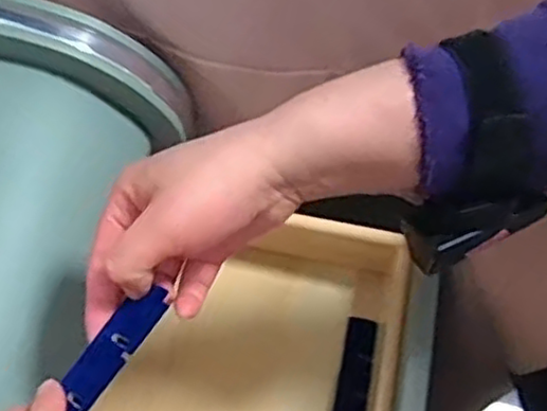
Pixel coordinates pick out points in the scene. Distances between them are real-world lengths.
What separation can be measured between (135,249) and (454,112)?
0.510 feet

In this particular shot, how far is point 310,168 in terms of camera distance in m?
0.341

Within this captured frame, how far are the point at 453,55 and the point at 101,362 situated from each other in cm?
21.8

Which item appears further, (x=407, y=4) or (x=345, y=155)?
(x=407, y=4)

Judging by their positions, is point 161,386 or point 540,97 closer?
point 540,97

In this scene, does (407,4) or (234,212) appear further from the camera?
(407,4)

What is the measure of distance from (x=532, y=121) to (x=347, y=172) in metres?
0.082

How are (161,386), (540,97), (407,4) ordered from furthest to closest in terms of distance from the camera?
(161,386) > (407,4) > (540,97)

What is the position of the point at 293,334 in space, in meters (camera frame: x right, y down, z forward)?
(0.016, 0.107, 0.606)

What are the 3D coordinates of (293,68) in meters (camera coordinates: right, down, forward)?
(0.013, -0.097, 0.525)

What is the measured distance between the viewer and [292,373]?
23.55 inches

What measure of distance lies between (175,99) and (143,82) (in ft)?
0.099

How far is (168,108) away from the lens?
519mm

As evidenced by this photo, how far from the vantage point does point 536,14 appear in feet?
1.117

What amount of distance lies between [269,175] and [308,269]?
1.023 ft

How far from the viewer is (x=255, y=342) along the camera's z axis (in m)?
0.601

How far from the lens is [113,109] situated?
20.03 inches

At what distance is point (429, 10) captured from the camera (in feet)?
1.527

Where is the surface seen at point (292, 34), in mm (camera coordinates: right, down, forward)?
(12, -115, 499)

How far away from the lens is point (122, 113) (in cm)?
51.4

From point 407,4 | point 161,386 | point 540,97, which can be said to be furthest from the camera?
point 161,386

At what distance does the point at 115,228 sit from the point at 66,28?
188mm

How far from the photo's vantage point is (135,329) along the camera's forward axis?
35.2cm
